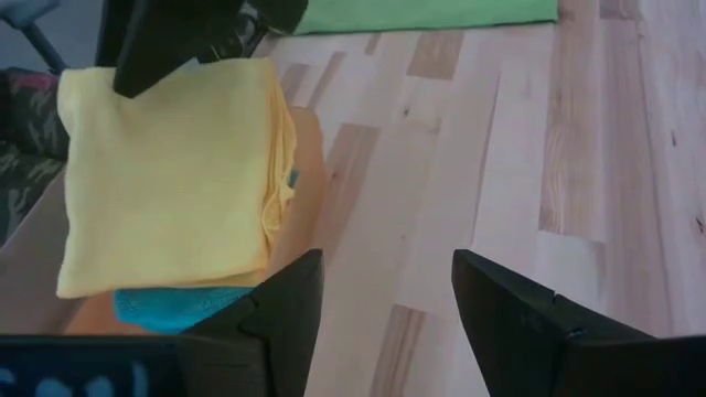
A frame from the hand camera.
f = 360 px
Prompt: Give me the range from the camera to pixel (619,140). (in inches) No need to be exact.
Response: 11 in.

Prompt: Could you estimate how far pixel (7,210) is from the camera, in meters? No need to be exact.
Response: 0.65 m.

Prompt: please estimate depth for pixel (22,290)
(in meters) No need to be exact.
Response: 0.25 m.

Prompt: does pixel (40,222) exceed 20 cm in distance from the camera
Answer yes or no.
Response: Yes.

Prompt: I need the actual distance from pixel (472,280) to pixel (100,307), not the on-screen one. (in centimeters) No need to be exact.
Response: 30 cm.

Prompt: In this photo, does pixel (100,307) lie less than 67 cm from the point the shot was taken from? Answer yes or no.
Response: Yes.

